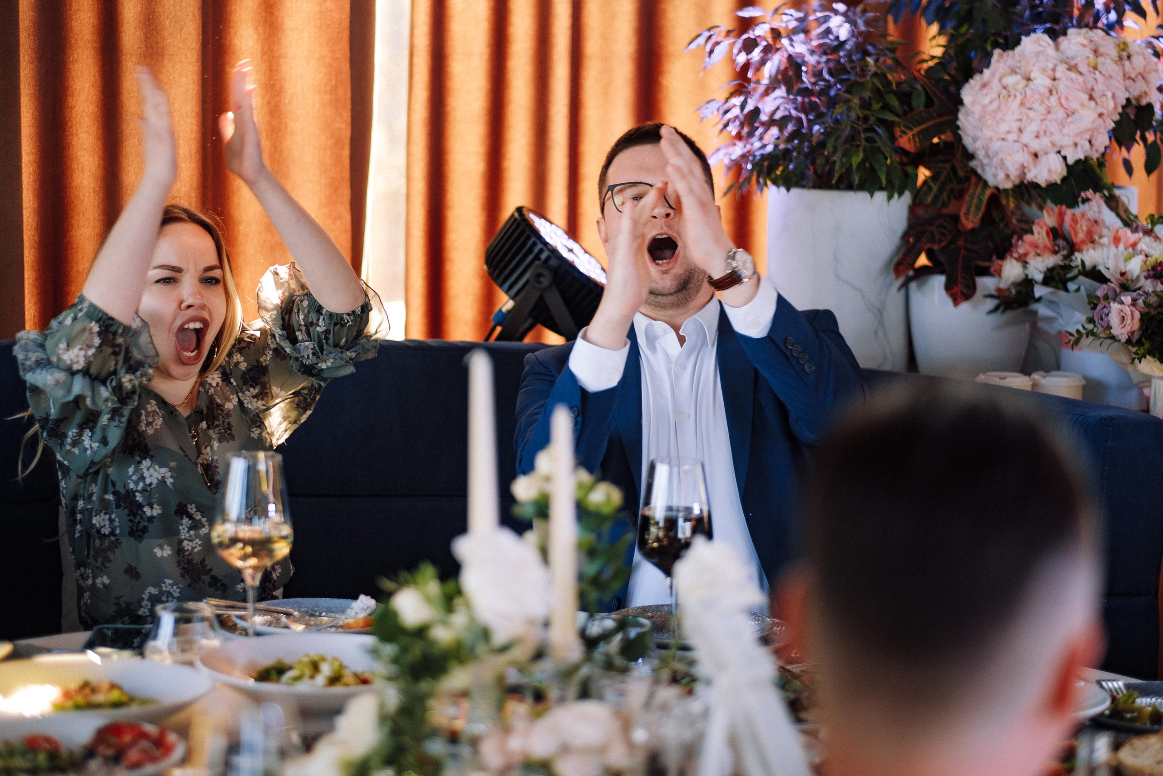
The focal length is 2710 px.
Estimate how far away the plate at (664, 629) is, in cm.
308.9
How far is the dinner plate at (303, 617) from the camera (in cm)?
310.9
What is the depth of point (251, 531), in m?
2.923
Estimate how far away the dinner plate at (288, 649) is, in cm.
279.2
